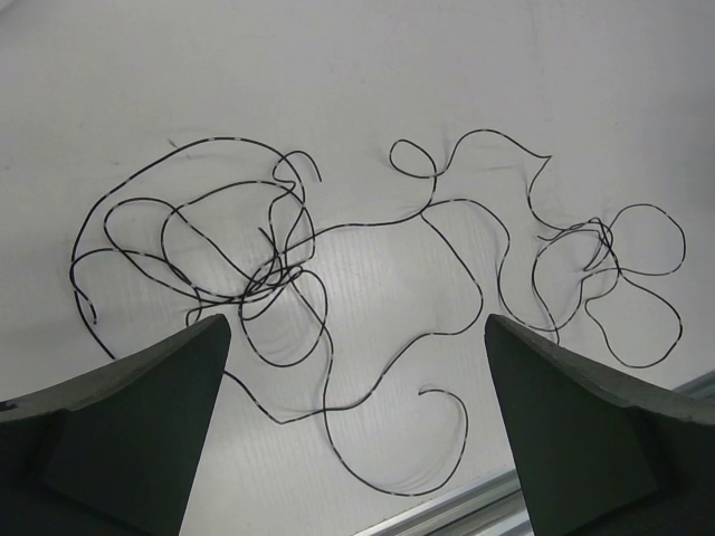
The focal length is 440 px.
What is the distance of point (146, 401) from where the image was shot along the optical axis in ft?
0.305

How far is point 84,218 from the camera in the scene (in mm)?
244

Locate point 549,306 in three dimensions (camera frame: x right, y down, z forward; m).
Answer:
(0.167, 0.022, 0.359)

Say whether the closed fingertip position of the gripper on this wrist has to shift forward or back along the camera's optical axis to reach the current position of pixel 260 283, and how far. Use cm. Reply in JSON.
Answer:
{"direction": "forward", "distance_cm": 12.6}

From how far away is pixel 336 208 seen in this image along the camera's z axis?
295 millimetres

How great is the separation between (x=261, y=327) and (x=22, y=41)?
20.8 cm

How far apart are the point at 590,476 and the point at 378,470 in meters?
0.245

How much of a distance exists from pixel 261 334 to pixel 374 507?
148 millimetres

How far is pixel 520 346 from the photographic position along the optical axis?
116 millimetres

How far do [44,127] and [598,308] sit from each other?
43.1 cm

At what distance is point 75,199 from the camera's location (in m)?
0.242

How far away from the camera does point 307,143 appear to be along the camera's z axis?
0.288 metres

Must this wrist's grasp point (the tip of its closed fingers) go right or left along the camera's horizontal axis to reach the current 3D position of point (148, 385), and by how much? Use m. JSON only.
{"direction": "left", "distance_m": 0.042}

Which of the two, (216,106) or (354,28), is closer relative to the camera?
(216,106)

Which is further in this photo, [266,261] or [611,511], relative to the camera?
[266,261]

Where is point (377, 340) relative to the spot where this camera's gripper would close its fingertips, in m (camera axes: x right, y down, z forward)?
(0.020, 0.025, 0.155)

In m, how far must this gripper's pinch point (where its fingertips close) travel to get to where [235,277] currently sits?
0.142

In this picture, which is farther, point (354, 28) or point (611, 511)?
point (354, 28)

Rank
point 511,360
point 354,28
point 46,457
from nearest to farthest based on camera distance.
1. point 46,457
2. point 511,360
3. point 354,28

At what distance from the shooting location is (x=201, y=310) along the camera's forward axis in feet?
0.866

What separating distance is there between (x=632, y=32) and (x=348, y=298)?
0.366 metres

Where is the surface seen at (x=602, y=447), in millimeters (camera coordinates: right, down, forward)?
(45, 30, 76)

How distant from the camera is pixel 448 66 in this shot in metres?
0.324

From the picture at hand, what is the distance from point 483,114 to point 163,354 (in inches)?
12.37

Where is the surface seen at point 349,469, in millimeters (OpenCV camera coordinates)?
(-1, 130, 295)

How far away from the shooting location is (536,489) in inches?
4.13

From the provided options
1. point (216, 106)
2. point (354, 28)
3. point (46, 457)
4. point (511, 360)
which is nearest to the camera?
point (46, 457)
